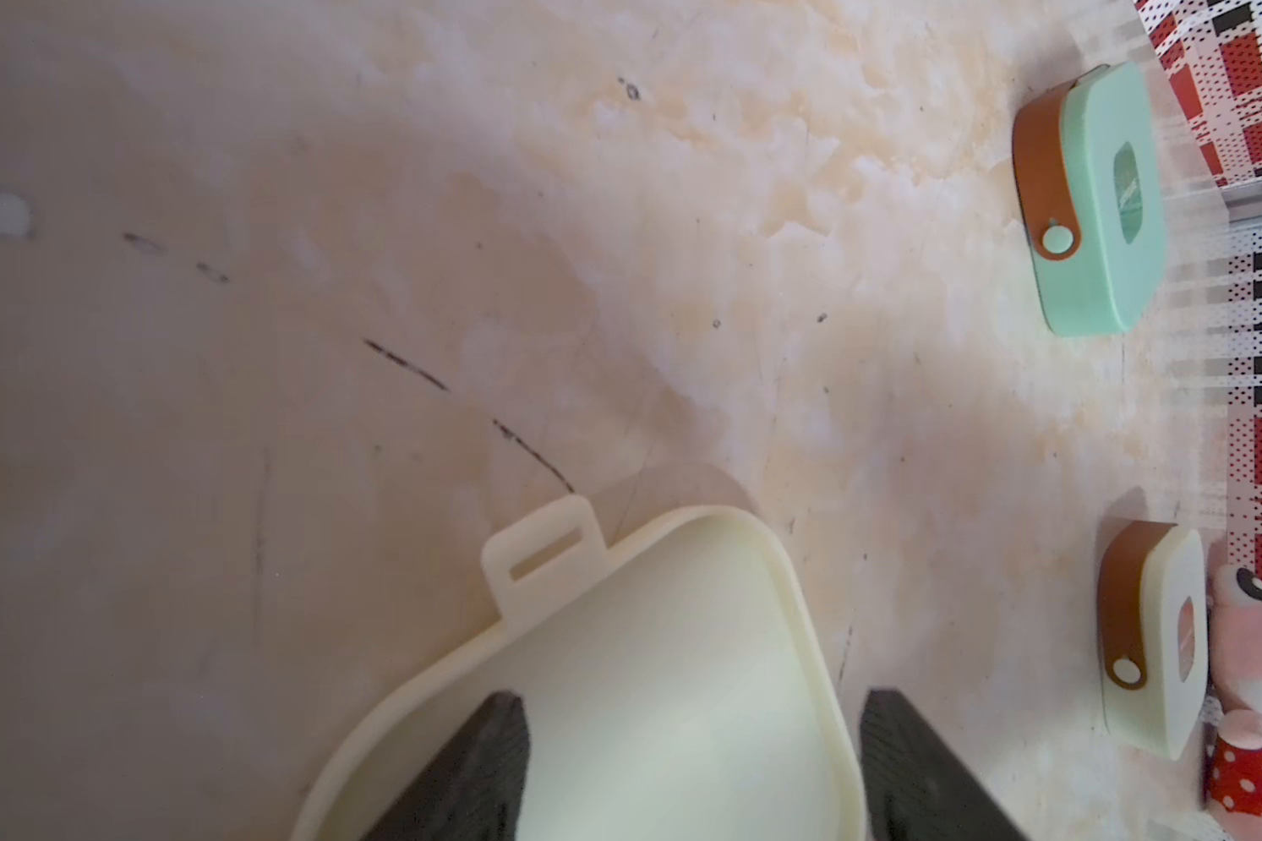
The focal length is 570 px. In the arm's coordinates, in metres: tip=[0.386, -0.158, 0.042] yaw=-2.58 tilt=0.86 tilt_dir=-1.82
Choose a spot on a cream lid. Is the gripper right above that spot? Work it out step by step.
Cream lid: at (646, 602)
Going straight down, the gripper lands at: (609, 676)
Error right in the image ≈ 0.009 m
Error up in the image ≈ 0.013 m
Image right, in the arm's axes = (cos(yaw), sin(yaw)) = (cos(-2.58), sin(-2.58)) = (-0.846, -0.533)
Image up, in the arm's axes = (-sin(yaw), cos(yaw)) = (0.533, -0.846)
Move = error right * image right + error up * image up = 0.009 * (-0.846, -0.533) + 0.013 * (0.533, -0.846) = (-0.001, -0.016) m
New position = tip + move = (0.386, -0.158) + (-0.001, -0.016) = (0.385, -0.174) m
Distance to move = sqrt((-0.001)^2 + (-0.016)^2) = 0.016 m
Lined up (within 0.02 m)? 0.016 < 0.02, so yes
